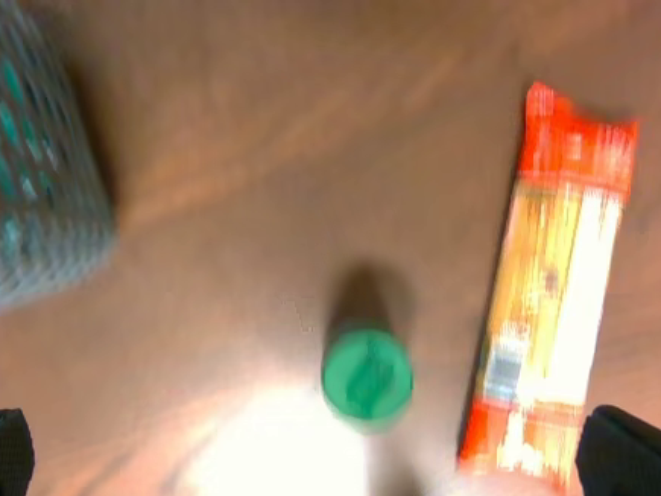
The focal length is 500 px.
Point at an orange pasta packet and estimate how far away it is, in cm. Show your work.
Pixel: (573, 187)
Edges: (516, 471), (583, 118)
Size in the image = √((583 - 516)² + (471 - 118)²) = 359 px
True size ≈ 29.1 cm
Depth = focal length × true size / size in the image = 500 × 29.1 / 359 = 40.5 cm
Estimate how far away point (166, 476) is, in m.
0.447
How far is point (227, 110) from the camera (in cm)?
43.5
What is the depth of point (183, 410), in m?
0.444
